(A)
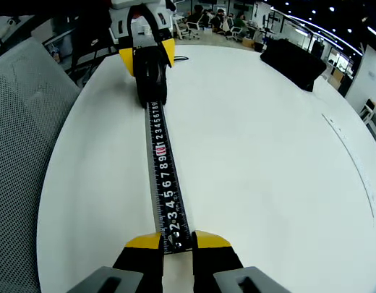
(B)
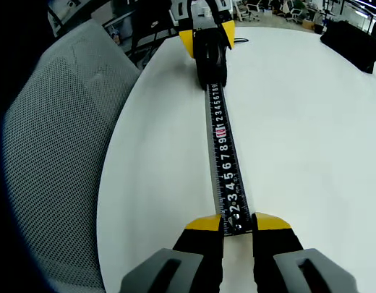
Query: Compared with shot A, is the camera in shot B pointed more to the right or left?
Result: Left
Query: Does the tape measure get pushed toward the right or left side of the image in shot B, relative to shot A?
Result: Right
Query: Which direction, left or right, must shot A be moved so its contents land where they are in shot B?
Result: Right
